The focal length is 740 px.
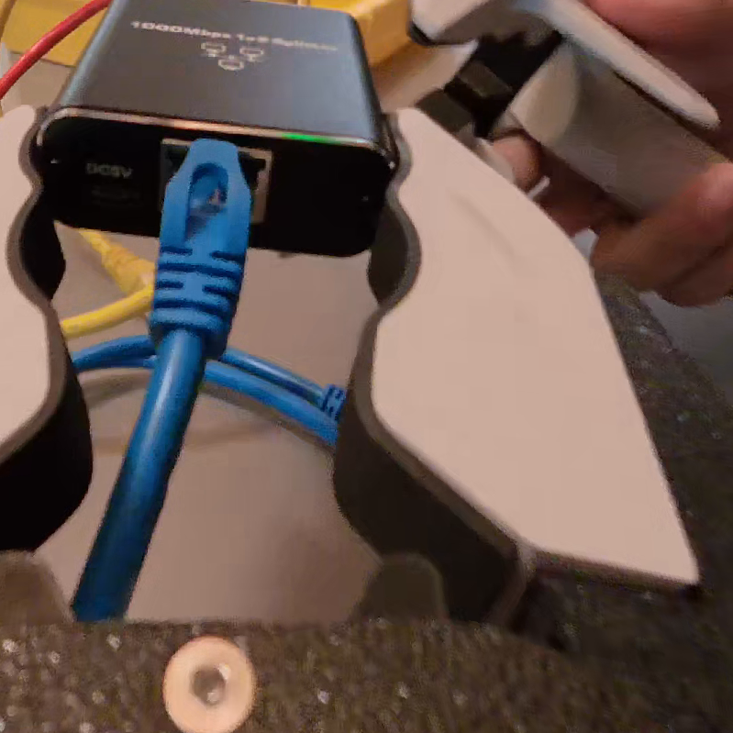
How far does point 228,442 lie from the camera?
0.771 ft

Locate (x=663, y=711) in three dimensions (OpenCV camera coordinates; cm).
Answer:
(1.9, 2.2, 6.4)

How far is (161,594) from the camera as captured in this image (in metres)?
0.200

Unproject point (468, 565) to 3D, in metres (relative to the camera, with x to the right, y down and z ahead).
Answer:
(0.008, 0.016, 0.075)

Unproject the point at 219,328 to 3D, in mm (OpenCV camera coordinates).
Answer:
(-20, -6, 99)

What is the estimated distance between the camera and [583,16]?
0.498 feet

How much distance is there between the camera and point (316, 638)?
58 millimetres

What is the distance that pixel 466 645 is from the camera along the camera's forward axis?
60mm

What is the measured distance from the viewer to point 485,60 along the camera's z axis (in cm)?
22.7

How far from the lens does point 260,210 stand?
4.44 inches

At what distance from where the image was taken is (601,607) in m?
0.069

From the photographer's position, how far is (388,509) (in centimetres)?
7.9
